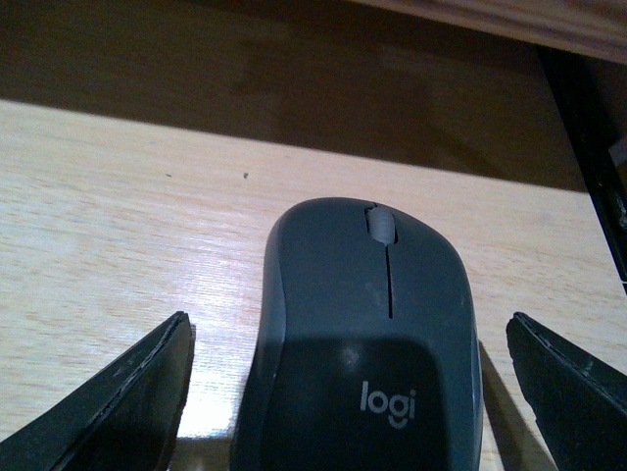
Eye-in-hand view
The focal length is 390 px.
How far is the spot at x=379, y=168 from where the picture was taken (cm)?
14.9 centimeters
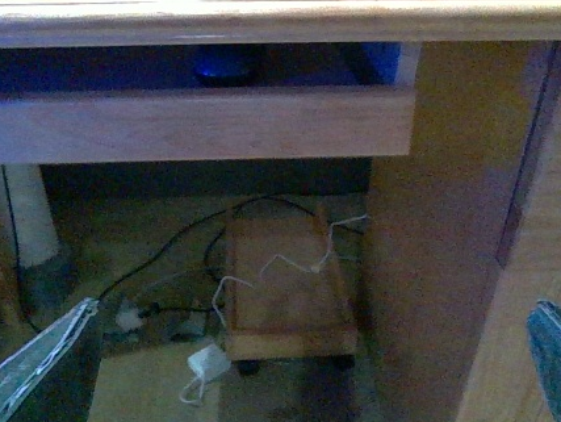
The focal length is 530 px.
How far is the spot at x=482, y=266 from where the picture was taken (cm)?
50.0 centimeters
